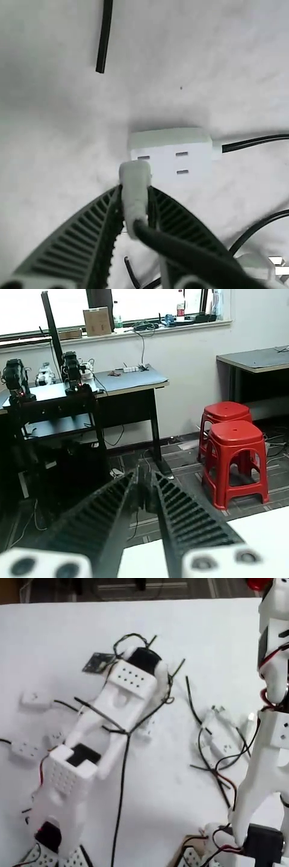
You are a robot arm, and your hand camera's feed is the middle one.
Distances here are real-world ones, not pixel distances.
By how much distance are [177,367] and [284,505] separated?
4.175 feet

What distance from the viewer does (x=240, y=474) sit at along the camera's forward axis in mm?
1879

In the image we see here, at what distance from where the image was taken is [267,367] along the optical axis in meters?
1.769

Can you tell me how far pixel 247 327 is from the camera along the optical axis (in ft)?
7.151

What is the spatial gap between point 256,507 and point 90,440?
3.806 ft

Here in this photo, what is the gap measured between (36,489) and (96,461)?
375 mm

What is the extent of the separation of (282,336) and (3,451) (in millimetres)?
2369

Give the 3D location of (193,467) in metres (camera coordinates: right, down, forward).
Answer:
(0.374, 0.260, 2.050)

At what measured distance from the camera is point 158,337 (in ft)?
6.774

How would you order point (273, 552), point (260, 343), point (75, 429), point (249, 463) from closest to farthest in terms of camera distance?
point (273, 552) → point (75, 429) → point (249, 463) → point (260, 343)

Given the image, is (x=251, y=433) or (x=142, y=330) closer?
(x=251, y=433)

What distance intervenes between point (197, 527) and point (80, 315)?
2216 millimetres

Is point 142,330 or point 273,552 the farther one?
point 142,330

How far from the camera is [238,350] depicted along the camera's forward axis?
7.340ft

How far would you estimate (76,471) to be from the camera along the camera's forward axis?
67.42 inches

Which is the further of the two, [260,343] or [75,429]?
[260,343]

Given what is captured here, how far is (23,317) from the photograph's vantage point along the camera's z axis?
78.53 inches

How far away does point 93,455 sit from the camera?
1.707 meters

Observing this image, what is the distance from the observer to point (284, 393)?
2198mm

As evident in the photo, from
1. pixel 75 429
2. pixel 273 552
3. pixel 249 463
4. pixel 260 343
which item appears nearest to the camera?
pixel 273 552

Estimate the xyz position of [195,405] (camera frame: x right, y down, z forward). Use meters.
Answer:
(0.444, -0.245, 2.346)

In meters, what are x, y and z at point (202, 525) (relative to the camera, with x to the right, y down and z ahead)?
(0.020, 0.032, 0.092)

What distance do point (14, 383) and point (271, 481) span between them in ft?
5.374
